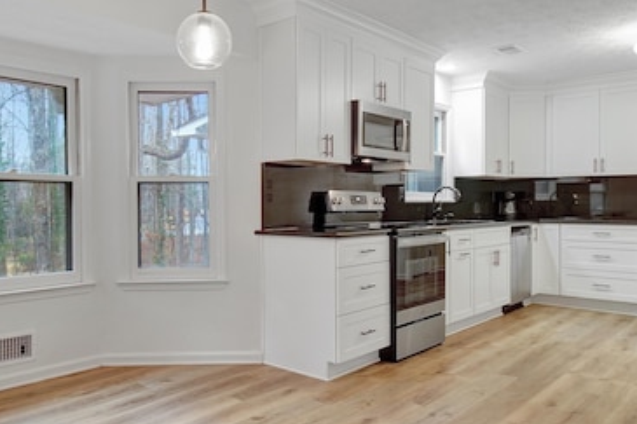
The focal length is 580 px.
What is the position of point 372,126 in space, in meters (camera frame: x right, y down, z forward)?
(0.37, -0.61, 4.34)

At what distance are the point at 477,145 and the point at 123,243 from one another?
12.8 feet

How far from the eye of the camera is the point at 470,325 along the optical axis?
5.22 m

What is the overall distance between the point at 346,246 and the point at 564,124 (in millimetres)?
4052

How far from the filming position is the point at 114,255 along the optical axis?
367 centimetres

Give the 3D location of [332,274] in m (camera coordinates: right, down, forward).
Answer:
(0.07, 0.38, 3.54)

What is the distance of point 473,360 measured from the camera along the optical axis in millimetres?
4094

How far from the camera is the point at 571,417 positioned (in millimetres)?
3032

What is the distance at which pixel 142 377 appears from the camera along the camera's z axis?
3440 millimetres

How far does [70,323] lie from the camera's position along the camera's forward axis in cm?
350

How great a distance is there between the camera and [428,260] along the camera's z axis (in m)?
4.37

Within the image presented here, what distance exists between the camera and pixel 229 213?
3.84m

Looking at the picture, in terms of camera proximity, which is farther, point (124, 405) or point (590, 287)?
point (590, 287)

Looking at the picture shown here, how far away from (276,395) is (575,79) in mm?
5008

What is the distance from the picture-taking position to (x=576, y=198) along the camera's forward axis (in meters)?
6.90

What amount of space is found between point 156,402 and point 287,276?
1.17m

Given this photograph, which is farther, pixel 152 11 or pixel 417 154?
pixel 417 154

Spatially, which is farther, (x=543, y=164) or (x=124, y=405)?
(x=543, y=164)

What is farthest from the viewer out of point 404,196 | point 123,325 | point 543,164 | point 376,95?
point 543,164

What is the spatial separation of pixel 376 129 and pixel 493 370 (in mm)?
1848

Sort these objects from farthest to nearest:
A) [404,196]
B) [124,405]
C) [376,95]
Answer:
[404,196] → [376,95] → [124,405]

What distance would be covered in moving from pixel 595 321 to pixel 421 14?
128 inches

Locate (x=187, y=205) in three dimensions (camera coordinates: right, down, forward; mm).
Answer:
(-884, -46, 3836)
